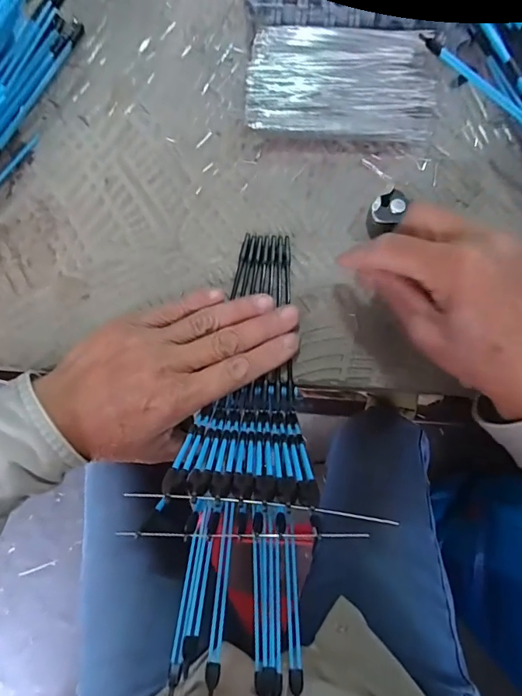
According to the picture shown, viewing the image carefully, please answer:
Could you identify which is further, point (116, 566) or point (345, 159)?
point (116, 566)

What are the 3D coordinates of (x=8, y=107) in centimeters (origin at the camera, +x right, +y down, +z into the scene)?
(-17.4, -16.6, 30.1)

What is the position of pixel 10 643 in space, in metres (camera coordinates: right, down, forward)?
(-0.531, 0.627, 0.926)

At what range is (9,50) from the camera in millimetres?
288

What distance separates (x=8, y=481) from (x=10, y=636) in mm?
975

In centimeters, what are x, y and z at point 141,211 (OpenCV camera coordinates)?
(-8.2, -9.4, 30.0)

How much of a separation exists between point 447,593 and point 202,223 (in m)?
0.426

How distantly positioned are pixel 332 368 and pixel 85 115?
254 mm

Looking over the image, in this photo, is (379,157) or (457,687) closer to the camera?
(379,157)

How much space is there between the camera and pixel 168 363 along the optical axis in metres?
0.252

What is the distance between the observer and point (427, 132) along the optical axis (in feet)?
1.004

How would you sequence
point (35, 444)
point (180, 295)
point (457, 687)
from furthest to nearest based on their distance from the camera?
point (457, 687), point (180, 295), point (35, 444)

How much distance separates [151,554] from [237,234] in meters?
0.331

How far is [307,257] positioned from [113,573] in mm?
366

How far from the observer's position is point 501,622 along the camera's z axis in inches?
27.75

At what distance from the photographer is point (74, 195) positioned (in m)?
0.304

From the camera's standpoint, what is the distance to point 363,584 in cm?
43.2

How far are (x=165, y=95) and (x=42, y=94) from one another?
0.089 metres

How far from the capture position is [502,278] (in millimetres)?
200

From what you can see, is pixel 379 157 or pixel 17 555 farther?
pixel 17 555

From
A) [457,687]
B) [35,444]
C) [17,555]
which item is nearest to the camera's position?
[35,444]

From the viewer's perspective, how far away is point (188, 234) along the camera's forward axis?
29.6 centimetres

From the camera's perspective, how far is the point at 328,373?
27.7cm
